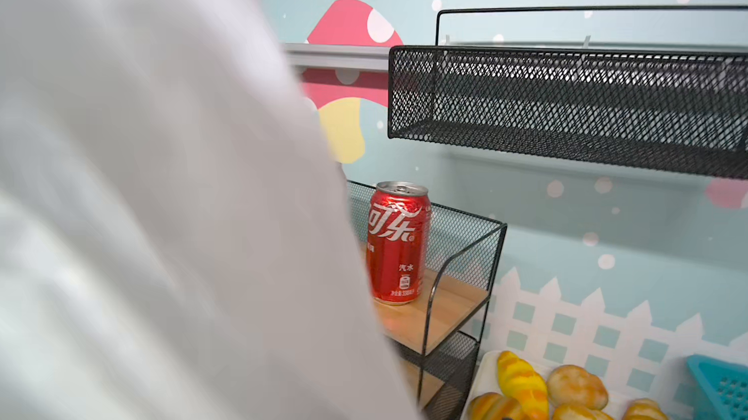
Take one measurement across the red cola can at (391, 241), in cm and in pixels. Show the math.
Physical size ≈ 6.0 cm
Endpoints: (367, 239), (426, 246)
Size in pixels = √((426 - 367)² + (246 - 239)²) = 59 px
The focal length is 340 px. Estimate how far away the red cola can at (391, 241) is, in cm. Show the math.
Depth = focal length · physical size / size in pixels = 340 · 6.0 / 59 = 34.6 cm
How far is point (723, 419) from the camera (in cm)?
34.9
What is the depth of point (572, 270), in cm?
49.9
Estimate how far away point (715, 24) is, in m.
0.37
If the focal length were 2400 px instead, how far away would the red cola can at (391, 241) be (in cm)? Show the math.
Depth = focal length · physical size / size in pixels = 2400 · 6.0 / 59 = 244.1 cm
